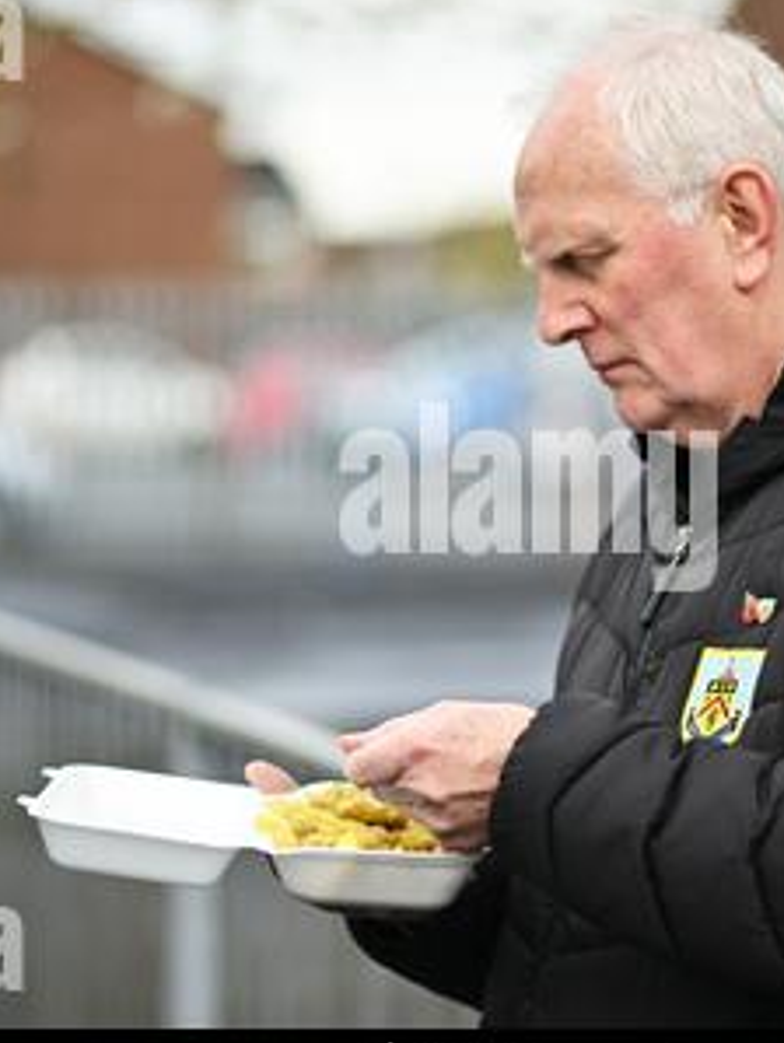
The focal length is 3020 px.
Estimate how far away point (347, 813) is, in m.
2.531
